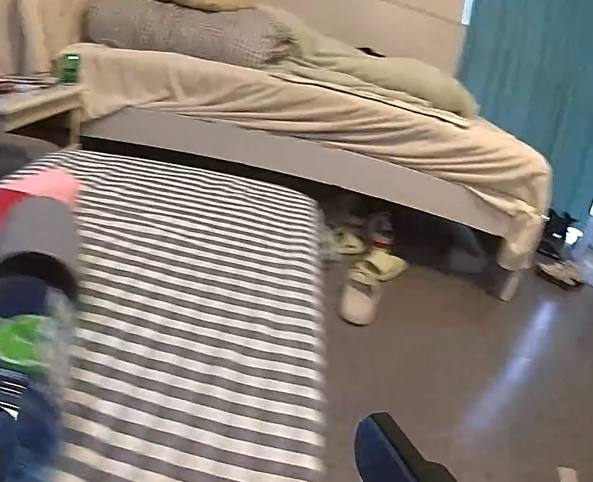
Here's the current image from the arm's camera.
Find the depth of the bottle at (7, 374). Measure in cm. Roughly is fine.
Looks like 15 cm.
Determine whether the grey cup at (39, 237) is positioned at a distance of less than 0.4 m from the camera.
Yes.
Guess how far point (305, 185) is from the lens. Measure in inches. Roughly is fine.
74 in from the camera.
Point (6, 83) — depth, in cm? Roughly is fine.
117 cm.
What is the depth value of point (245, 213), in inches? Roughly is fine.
I'd estimate 21 in.
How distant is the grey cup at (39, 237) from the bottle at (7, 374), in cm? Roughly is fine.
Best guess: 12 cm.
